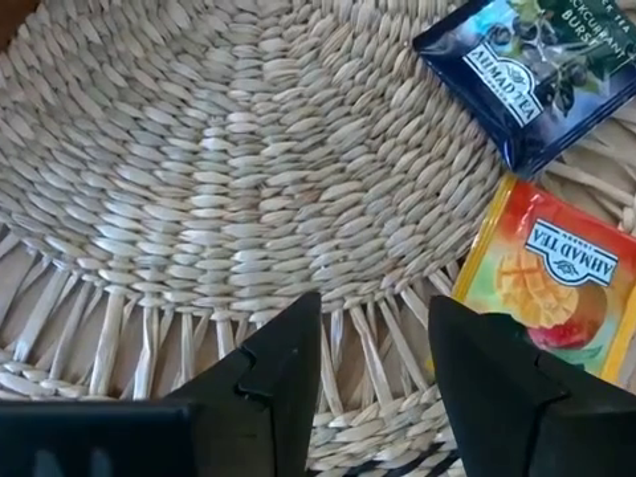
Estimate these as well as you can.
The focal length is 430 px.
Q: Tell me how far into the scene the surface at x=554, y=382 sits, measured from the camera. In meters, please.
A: Its depth is about 0.062 m.
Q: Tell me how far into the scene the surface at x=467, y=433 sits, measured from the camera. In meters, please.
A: Its depth is about 0.081 m.
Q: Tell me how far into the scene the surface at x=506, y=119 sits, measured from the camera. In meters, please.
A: Its depth is about 0.143 m.
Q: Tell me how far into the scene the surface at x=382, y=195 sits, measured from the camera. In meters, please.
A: Its depth is about 0.148 m.
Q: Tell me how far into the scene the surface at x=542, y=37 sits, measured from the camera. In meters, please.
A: Its depth is about 0.148 m.
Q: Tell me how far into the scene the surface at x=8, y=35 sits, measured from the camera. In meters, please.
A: Its depth is about 0.151 m.
